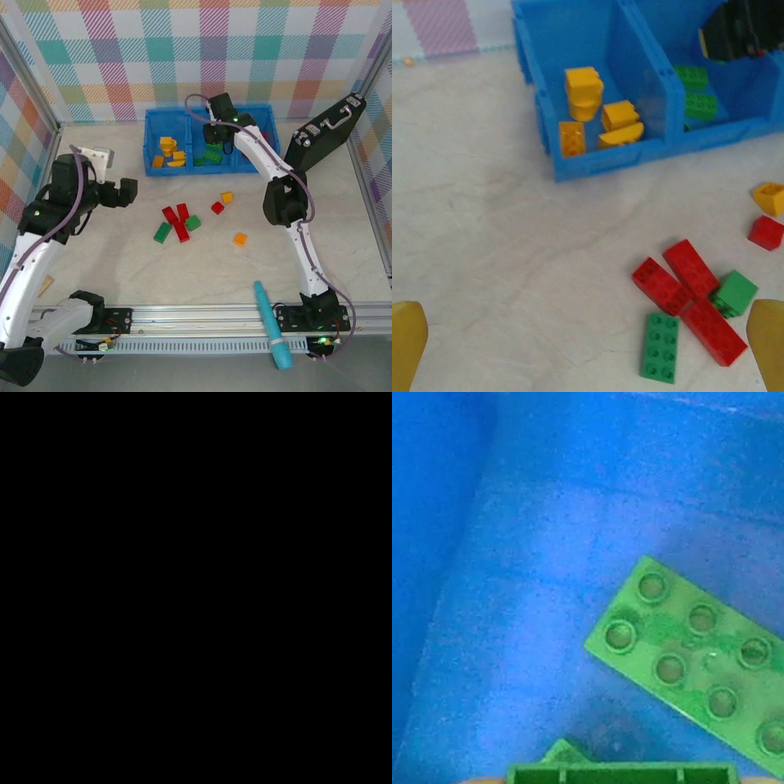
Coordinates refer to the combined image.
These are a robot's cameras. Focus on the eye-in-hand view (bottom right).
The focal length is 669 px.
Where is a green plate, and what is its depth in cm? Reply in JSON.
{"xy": [718, 666], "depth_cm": 17.7}
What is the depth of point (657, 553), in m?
0.203
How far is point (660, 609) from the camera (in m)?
0.183
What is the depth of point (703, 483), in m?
0.207
